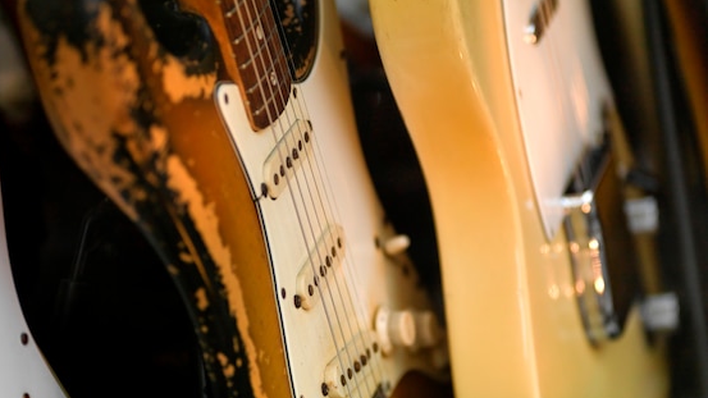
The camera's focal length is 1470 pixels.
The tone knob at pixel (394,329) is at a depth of 81 cm.
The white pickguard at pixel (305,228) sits 74 cm from the camera.
